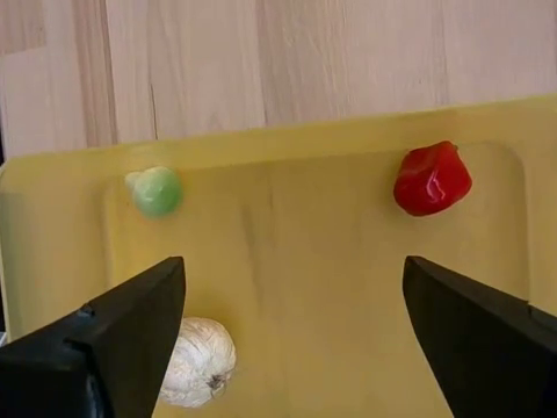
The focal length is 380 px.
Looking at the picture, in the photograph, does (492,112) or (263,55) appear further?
(263,55)

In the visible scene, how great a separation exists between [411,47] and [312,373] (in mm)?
189

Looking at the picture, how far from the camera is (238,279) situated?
0.23 metres

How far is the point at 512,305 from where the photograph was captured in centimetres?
7.6

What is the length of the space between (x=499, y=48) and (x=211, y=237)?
184 mm

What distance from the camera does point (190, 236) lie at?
232mm

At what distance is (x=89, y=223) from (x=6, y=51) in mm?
142

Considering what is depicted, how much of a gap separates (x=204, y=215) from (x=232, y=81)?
8.2 cm

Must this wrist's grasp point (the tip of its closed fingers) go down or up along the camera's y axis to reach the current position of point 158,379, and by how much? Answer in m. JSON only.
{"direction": "down", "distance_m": 0.019}

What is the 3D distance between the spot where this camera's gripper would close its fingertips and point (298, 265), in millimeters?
109

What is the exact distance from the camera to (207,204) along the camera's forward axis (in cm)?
22.8

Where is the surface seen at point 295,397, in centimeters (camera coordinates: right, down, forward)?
(1.0, 11.2, 22.2)

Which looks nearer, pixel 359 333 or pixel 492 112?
pixel 492 112

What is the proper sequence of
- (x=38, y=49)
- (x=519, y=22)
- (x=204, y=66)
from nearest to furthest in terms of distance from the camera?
(x=519, y=22)
(x=204, y=66)
(x=38, y=49)

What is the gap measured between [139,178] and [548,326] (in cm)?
19.3

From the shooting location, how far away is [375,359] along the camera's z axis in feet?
0.69

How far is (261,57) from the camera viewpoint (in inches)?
8.54

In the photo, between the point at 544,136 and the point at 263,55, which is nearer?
the point at 544,136

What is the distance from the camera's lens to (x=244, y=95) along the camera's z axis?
0.724 ft

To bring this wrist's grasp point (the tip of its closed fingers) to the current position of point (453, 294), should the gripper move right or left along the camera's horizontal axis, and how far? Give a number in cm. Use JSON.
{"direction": "right", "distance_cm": 3.2}

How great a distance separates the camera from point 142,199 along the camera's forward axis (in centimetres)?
20.9

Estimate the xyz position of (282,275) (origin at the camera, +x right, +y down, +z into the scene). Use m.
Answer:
(0.002, 0.039, 0.220)

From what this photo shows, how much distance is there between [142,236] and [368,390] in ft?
0.54

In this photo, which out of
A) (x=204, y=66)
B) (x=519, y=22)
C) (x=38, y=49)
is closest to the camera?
(x=519, y=22)

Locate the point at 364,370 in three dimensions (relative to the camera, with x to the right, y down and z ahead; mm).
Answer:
(49, 91, 213)

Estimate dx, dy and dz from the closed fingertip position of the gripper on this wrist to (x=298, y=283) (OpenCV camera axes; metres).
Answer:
(0.004, 0.025, 0.109)

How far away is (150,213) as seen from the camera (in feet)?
0.70
